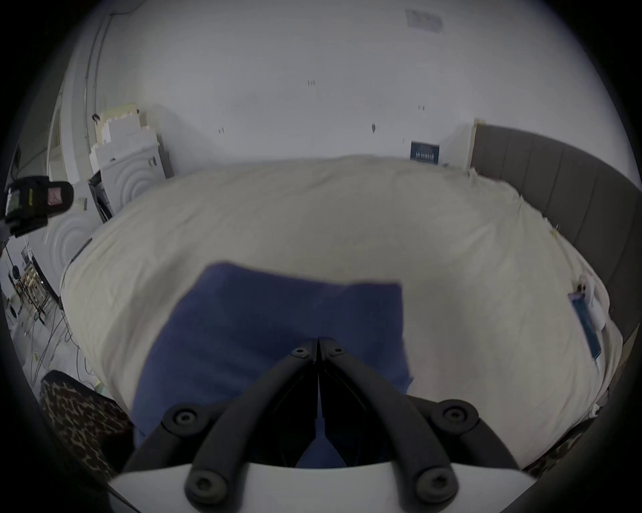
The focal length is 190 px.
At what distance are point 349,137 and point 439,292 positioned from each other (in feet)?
3.383

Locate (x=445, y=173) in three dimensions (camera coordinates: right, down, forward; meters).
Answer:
(0.513, -0.345, 0.625)

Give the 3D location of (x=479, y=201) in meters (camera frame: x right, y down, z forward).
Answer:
(0.447, -0.156, 0.398)

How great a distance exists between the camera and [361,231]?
31.9cm

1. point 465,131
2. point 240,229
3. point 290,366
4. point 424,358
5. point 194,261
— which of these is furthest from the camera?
point 465,131

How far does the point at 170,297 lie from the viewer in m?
0.219

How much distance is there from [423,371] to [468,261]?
196 mm

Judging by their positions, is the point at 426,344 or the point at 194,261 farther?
the point at 194,261

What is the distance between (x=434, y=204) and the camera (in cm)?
39.1

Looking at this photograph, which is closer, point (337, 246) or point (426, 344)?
point (426, 344)

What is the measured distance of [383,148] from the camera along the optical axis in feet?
3.085

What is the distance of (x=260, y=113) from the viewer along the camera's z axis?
0.903m

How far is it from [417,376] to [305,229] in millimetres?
276

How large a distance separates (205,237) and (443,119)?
1252 mm

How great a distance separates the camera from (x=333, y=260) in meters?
0.266

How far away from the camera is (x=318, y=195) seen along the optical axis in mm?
452

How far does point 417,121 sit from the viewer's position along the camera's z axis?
0.792m

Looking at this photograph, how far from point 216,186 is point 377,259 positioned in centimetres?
65.5

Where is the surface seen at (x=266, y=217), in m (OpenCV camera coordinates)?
(-0.114, -0.083, 0.378)

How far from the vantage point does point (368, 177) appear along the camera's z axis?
0.558 metres

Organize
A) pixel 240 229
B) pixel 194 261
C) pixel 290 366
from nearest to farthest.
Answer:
pixel 290 366 → pixel 194 261 → pixel 240 229

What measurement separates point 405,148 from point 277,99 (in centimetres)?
80.1

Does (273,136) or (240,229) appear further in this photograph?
(273,136)
